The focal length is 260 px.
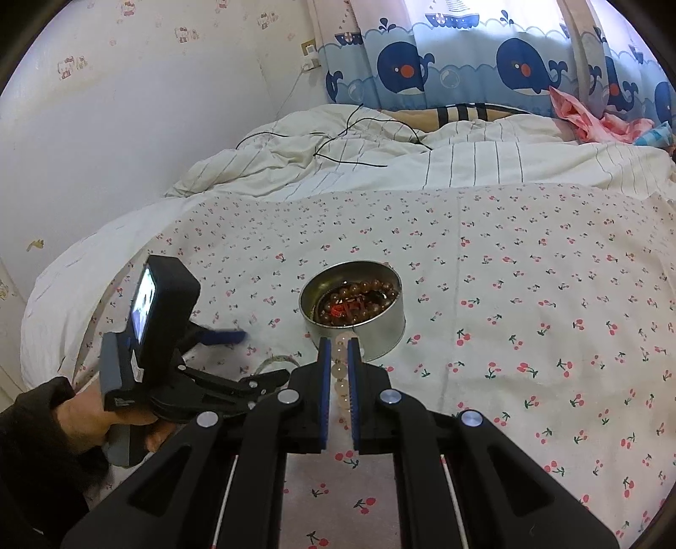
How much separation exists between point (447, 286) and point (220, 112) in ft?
3.506

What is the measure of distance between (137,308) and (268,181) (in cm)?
69.1

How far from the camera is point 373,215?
1.400 ft

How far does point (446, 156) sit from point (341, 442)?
1.967ft

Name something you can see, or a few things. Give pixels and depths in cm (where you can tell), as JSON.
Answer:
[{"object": "round metal tin", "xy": [372, 332], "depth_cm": 21.3}, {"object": "rumpled striped duvet", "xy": [422, 168], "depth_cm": 53.7}, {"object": "black cable", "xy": [344, 132]}, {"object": "pale pink bead bracelet", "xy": [339, 374]}]

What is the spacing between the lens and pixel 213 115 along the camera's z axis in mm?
791

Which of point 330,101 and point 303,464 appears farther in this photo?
point 330,101

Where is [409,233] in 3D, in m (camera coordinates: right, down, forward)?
(0.103, -0.073, 0.367)

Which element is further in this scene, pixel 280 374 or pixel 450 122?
pixel 450 122

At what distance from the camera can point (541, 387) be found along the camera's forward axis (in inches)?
5.47

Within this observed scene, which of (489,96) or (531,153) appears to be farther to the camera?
(489,96)

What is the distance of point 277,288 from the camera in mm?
341

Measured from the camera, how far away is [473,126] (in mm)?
650

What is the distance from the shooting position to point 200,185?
686mm

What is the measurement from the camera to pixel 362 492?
13.4 cm

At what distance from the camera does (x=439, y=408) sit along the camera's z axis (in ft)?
0.543

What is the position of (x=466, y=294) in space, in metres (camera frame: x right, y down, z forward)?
(0.130, 0.011, 0.242)

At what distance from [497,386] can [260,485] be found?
181mm
